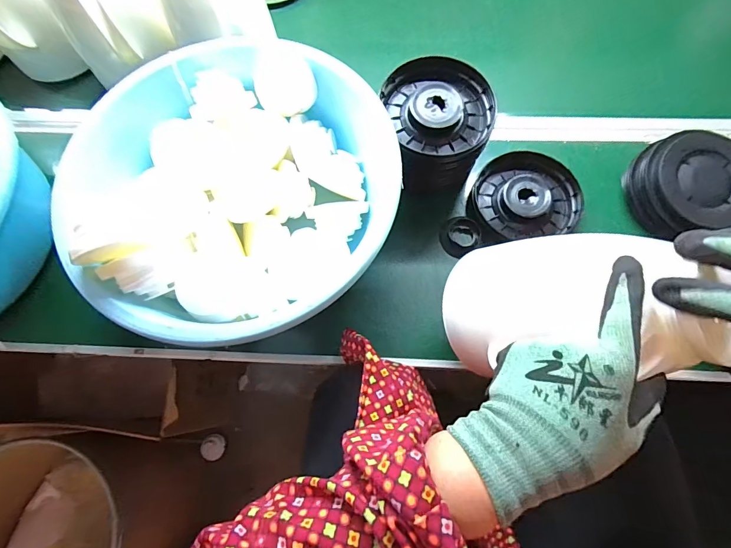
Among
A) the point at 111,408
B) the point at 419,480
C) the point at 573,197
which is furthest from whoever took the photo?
the point at 111,408

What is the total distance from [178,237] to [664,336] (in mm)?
478

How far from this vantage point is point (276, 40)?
49.3cm

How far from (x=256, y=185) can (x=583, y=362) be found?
0.409m

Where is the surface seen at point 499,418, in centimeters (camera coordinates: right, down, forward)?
(8.8, 9.5, 25.1)

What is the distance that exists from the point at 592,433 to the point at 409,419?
0.112m

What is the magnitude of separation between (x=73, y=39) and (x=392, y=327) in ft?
1.912

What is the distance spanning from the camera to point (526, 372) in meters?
0.255

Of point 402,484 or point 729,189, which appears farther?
point 729,189

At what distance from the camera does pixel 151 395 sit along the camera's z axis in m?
0.998

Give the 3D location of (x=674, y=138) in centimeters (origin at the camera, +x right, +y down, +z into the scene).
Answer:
(39.4, -17.3, 48.8)

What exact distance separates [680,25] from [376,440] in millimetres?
1187

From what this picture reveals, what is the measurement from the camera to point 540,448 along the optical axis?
22.9cm

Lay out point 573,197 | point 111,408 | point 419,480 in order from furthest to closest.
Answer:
point 111,408 → point 573,197 → point 419,480

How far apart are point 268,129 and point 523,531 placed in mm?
553

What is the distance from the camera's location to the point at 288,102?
499mm

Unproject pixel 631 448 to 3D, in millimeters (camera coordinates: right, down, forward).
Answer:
(163, 107, 234)

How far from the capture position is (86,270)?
0.377m

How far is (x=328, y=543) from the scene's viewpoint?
229 mm

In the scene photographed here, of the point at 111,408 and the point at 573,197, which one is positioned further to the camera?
the point at 111,408

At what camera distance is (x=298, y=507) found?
0.843 feet

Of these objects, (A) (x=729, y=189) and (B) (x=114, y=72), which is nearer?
(A) (x=729, y=189)

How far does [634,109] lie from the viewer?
1.028 meters
